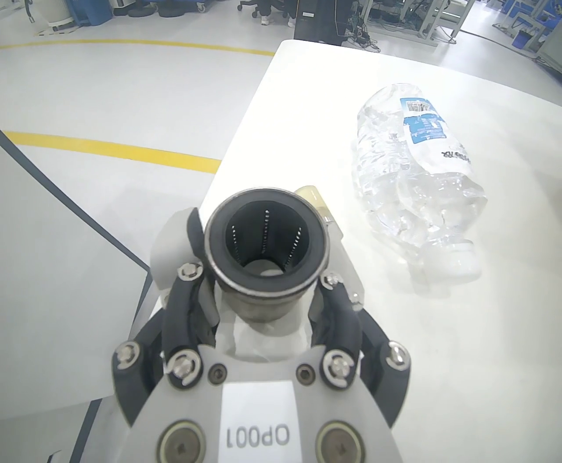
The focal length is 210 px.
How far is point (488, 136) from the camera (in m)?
0.267
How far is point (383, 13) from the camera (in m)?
2.714
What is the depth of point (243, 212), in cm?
9.5
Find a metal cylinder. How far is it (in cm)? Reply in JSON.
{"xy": [260, 224], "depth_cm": 10.8}
